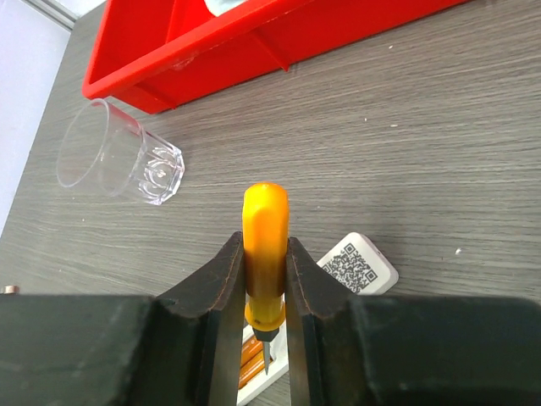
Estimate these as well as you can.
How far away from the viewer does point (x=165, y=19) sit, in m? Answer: 0.423 m
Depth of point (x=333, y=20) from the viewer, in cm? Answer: 22.9 cm
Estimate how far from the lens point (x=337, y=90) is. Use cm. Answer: 25.4 cm
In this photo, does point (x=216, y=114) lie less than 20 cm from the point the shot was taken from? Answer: no
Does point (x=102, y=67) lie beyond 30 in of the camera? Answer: no
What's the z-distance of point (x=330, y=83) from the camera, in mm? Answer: 260 mm
